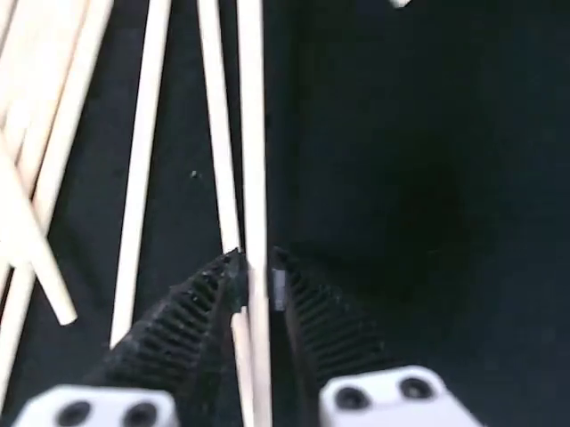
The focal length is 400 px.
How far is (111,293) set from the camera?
0.451 feet

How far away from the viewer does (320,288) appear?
11.2cm

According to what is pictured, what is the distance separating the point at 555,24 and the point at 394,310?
0.127 m

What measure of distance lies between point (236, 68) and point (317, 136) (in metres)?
0.036

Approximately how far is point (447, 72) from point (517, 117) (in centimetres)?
3.5

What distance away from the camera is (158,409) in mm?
72

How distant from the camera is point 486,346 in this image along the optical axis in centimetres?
17.5

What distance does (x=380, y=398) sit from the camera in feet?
0.240

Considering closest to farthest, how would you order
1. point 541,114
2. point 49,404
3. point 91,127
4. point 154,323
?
point 49,404
point 154,323
point 91,127
point 541,114

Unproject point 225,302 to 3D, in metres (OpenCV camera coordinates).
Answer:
(-0.015, 0.026, 0.111)

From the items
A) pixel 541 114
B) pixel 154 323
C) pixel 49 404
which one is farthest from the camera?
pixel 541 114

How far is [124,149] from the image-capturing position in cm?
13.0

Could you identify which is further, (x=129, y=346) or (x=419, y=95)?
(x=419, y=95)

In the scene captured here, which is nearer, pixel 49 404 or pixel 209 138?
pixel 49 404

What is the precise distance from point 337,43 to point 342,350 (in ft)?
0.328

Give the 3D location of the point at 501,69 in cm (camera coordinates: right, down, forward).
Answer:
(8.3, -5.2, 15.2)

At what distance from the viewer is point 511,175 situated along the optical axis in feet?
0.528

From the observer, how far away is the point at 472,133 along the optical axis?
0.504 ft

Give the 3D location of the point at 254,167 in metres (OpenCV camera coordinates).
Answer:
(-0.009, -0.013, 0.134)

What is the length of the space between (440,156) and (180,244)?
0.101m

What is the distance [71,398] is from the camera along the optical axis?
7.2cm

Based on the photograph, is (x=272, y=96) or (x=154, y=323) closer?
(x=154, y=323)

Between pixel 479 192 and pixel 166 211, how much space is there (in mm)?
119
